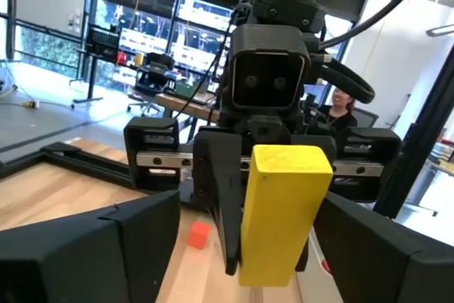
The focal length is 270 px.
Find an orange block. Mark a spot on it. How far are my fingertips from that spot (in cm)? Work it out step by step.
Where the fingertips would meet: at (244, 201), depth ≈ 11.0 cm
Orange block: at (198, 234), depth ≈ 47.2 cm
Forward = object depth − fingertip depth = 47.2 − 11.0 = 36.2 cm
Right of the fingertips ≈ -4.6 cm
Down from the fingertips ≈ 12.0 cm
Distance = √(forward² + right² + down²) = √(36.2² + (-4.6)² + 12.0²) = 38.4 cm
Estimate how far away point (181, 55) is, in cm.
412.8
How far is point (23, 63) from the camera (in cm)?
451.2
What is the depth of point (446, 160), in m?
3.421
